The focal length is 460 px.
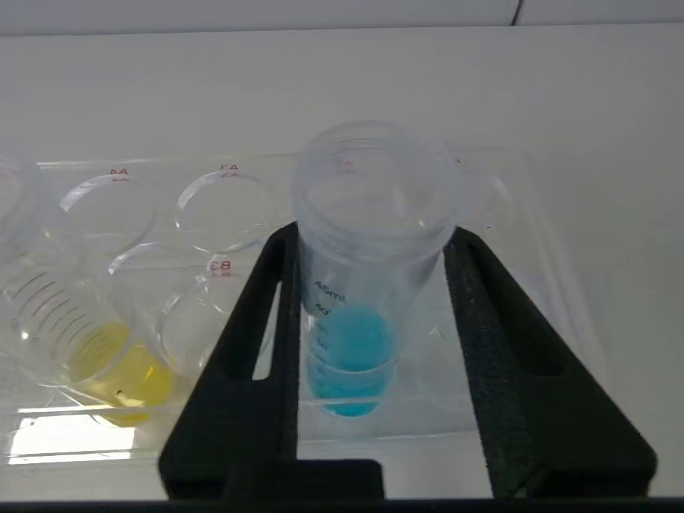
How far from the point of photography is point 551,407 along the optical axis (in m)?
0.071

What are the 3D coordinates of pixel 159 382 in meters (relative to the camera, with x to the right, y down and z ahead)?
(-0.064, 0.044, 0.160)

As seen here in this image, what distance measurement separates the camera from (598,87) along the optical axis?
293 mm

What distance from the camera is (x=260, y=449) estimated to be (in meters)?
0.067

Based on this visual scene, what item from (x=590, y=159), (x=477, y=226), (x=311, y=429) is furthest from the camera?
(x=590, y=159)

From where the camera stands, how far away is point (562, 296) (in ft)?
0.711

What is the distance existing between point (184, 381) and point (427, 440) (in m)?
0.102

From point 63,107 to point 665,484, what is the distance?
13.93 inches

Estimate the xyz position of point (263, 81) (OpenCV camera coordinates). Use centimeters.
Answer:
(-4.9, -11.0, 28.6)

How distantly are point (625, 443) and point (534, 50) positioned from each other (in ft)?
1.016

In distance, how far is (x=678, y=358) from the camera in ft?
0.668

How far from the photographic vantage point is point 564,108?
282 mm

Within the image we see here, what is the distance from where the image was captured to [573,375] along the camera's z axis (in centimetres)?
7.5

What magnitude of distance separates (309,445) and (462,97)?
21.9 centimetres

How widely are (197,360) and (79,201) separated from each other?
0.113 metres

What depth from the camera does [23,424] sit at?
180 millimetres

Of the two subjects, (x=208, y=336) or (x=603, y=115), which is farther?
(x=603, y=115)

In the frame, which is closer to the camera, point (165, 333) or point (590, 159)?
point (165, 333)

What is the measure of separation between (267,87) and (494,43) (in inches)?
6.22

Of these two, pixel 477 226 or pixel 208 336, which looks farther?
pixel 477 226

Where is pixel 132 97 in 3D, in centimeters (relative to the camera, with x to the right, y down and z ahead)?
(-12.7, -9.6, 27.6)

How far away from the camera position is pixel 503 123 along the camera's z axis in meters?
0.274

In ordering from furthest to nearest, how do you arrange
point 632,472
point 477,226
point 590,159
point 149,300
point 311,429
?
point 590,159 > point 477,226 > point 149,300 > point 311,429 > point 632,472
